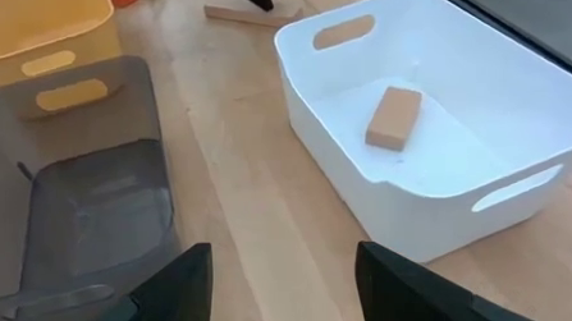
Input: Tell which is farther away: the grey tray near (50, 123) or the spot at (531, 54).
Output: grey tray near (50, 123)
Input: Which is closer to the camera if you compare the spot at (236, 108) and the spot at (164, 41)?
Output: spot at (236, 108)
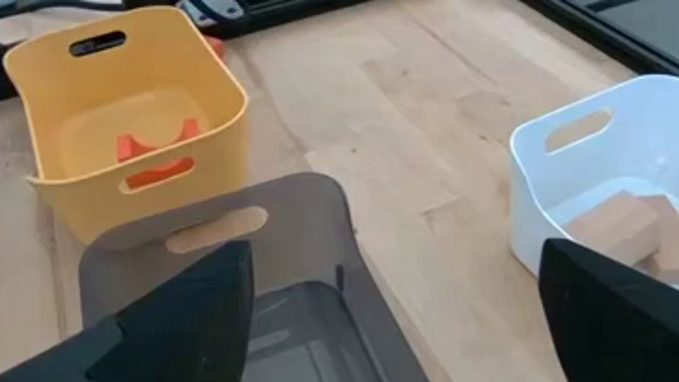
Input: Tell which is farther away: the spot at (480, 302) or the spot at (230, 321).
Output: spot at (480, 302)
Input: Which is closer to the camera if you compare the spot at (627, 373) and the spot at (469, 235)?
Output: spot at (627, 373)
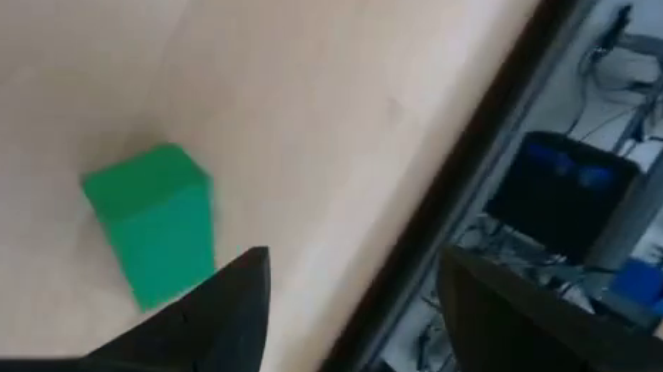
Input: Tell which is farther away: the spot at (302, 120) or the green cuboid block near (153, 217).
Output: spot at (302, 120)
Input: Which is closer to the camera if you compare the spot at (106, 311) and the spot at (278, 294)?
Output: spot at (106, 311)
